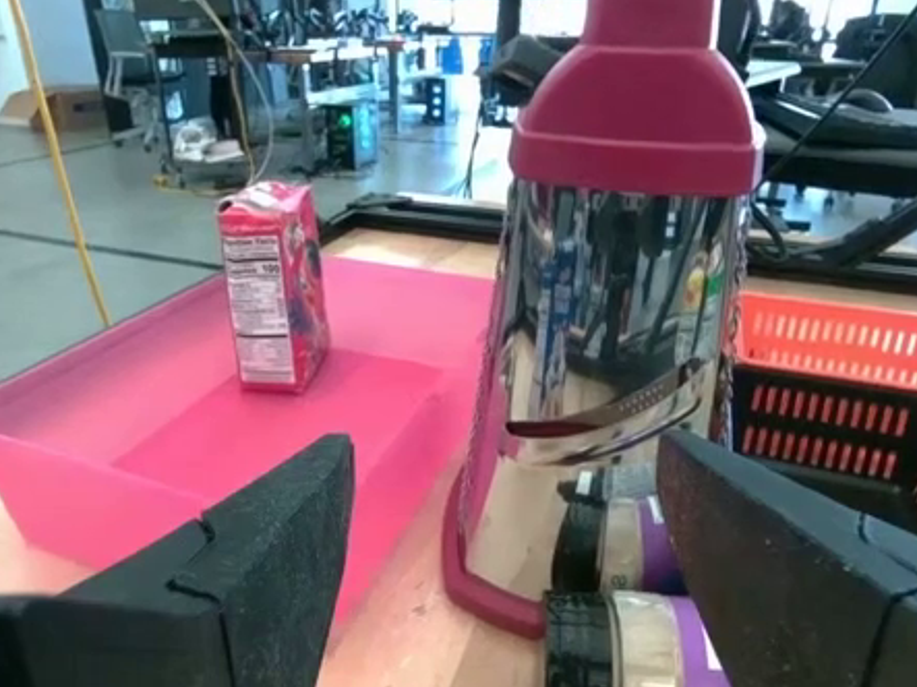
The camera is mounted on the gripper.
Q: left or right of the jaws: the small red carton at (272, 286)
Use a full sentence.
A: To bring the tool in line with the small red carton at (272, 286), nudge it left.
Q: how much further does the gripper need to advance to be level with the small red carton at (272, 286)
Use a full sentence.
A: Along where the gripper points, the separation between its tips and the small red carton at (272, 286) is 27.9 centimetres.
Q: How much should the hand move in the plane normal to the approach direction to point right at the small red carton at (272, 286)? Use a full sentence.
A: To center the small red carton at (272, 286) on the tool axis, the gripper moves 10.8 centimetres left and 4.9 centimetres down.
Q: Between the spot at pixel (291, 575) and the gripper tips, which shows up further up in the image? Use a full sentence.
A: In the image, the gripper tips appear further up.
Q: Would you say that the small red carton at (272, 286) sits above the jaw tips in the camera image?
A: Yes.
